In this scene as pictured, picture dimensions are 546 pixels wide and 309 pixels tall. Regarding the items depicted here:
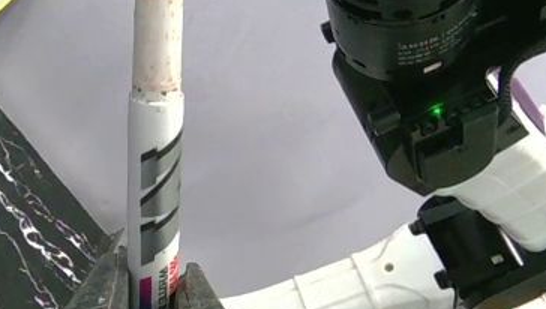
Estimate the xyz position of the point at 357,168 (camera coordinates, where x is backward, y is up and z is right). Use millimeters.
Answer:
(-782, -18, 94)

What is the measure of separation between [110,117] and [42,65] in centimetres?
9.9

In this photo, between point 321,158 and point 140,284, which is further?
point 321,158

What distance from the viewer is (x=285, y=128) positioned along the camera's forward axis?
76.4 cm

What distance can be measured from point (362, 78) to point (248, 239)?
0.542m

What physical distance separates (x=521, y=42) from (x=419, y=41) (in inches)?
2.18

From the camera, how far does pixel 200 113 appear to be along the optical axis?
29.82 inches

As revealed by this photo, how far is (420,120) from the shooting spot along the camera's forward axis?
0.933 feet

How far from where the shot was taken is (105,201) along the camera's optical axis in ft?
2.579

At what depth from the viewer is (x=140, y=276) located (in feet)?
0.403

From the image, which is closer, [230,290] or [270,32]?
[270,32]

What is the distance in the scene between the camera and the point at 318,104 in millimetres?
754

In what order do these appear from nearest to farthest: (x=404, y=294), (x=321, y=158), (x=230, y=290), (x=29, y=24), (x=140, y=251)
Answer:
(x=140, y=251) → (x=404, y=294) → (x=29, y=24) → (x=321, y=158) → (x=230, y=290)

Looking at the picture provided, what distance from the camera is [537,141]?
367 mm

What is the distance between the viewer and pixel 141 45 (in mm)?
108

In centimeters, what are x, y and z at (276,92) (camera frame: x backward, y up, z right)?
(-74.9, 6.9, 0.1)

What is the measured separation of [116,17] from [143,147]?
0.635m

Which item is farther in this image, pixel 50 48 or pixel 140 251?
pixel 50 48

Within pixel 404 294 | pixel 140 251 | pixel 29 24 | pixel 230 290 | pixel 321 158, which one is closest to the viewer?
pixel 140 251

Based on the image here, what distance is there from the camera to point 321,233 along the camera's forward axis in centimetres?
81.5

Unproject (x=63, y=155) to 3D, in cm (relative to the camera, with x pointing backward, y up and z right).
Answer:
(-75.2, 0.0, -25.1)
